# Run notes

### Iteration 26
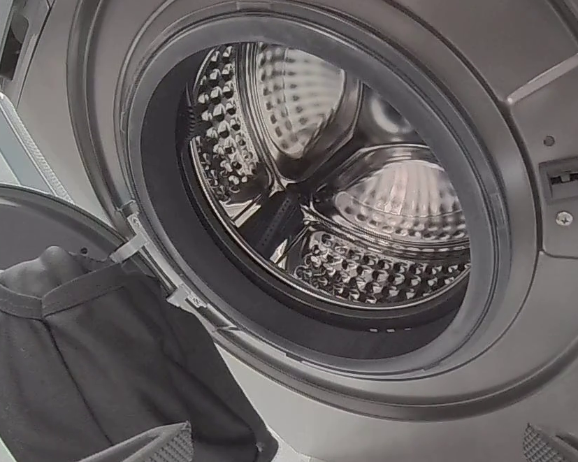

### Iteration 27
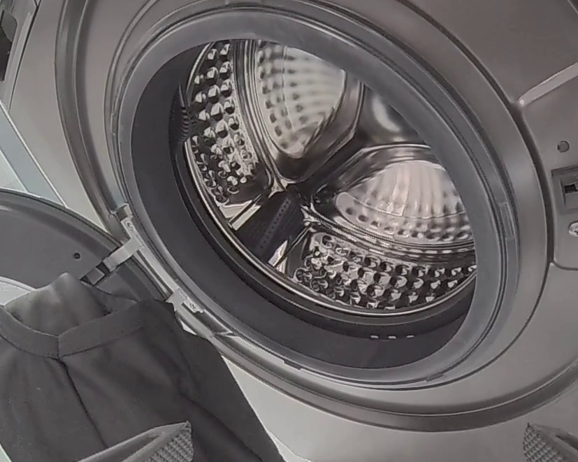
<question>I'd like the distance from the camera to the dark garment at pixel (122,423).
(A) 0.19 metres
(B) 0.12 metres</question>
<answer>(A) 0.19 metres</answer>
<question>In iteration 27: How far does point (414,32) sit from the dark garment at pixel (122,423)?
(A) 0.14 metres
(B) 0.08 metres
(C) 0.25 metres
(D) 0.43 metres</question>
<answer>(C) 0.25 metres</answer>
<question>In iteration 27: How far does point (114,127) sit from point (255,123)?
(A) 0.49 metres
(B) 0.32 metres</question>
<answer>(B) 0.32 metres</answer>
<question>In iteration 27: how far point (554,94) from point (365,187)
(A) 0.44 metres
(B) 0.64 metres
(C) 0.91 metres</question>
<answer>(A) 0.44 metres</answer>
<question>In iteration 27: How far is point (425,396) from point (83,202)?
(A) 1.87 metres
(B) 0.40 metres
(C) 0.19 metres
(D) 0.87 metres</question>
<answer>(B) 0.40 metres</answer>
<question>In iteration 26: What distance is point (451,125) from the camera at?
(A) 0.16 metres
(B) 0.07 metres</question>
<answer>(A) 0.16 metres</answer>
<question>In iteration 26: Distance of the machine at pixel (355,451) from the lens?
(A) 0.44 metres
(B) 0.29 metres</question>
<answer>(A) 0.44 metres</answer>
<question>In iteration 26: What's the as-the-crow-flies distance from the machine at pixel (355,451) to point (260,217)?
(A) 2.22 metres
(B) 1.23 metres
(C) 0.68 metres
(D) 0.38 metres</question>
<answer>(D) 0.38 metres</answer>
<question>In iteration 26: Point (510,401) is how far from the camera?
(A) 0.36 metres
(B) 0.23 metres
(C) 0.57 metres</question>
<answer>(B) 0.23 metres</answer>
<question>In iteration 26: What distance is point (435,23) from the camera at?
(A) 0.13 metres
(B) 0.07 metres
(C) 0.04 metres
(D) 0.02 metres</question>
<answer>(A) 0.13 metres</answer>
